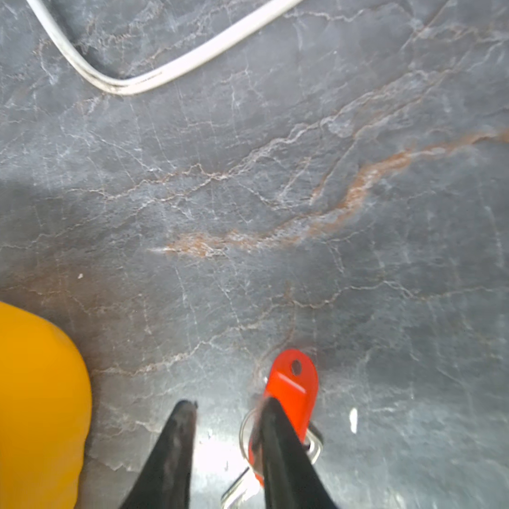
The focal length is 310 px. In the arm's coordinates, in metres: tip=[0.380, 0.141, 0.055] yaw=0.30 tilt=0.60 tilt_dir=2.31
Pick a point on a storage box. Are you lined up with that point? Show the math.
Storage box: pixel (22, 361)
Spot straight below the gripper: (258, 359)
Error right in the image ≈ -0.087 m
Error up in the image ≈ 0.003 m
Image right, in the arm's axes = (cos(yaw), sin(yaw)) = (cos(0.30), sin(0.30)) = (0.955, 0.296)
Image up, in the arm's axes = (-sin(yaw), cos(yaw)) = (-0.296, 0.955)
Move = error right × image right + error up × image up = -0.087 × (0.955, 0.296) + 0.003 × (-0.296, 0.955) = (-0.084, -0.023) m
Target = tip + move = (0.380, 0.141) + (-0.084, -0.023) = (0.296, 0.118) m
Length of the move = √((-0.084)² + (-0.023)²) = 0.087 m
Lined up (within 0.02 m)? 0.087 ≥ 0.02, so no
